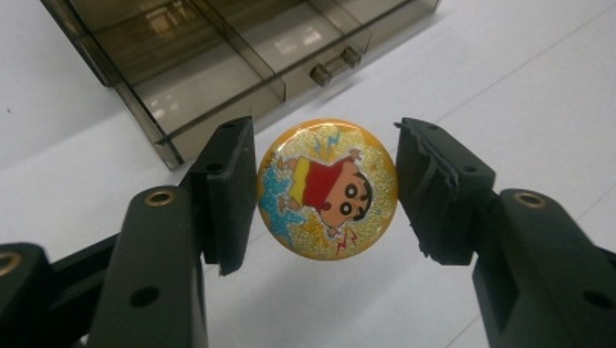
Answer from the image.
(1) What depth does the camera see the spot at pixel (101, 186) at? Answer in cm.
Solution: Maybe 17.4 cm.
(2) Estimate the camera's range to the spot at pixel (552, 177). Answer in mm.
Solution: Looks like 200 mm.
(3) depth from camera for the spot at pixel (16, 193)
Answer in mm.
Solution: Depth: 168 mm.
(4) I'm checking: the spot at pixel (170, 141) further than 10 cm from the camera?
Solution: yes
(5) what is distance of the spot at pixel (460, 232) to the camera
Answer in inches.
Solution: Maybe 3.3 in.
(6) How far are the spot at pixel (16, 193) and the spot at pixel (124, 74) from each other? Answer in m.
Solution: I'd say 0.091 m.
